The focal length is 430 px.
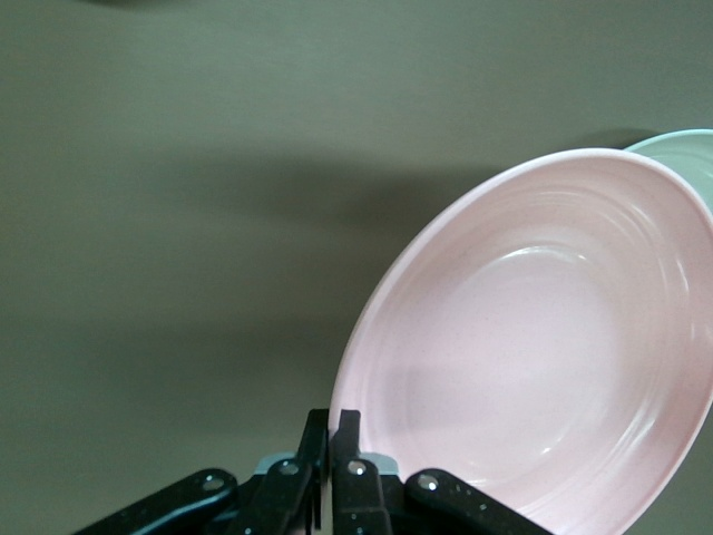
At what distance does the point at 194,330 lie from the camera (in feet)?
0.896

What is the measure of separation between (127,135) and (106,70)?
0.105 feet

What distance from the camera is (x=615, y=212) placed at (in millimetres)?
157

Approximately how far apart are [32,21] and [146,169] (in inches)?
3.23

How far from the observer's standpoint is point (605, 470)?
0.185 meters

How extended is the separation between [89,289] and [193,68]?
0.465 ft

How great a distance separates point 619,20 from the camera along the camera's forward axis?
24.0 cm

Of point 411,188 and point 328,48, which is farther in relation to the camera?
point 411,188

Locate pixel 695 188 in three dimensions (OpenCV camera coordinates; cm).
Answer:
(20.8, -5.2, 26.6)

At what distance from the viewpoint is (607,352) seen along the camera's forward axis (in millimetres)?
177

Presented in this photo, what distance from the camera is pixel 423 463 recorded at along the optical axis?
17.4cm

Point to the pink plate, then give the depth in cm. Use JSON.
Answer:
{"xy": [535, 346], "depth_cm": 17.0}

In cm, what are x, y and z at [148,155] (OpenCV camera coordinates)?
(-11.6, -6.4, 23.5)

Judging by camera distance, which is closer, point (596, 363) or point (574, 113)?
point (596, 363)

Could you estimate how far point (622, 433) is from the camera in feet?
0.606

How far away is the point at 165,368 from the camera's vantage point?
28.0cm

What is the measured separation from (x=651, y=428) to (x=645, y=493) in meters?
0.027
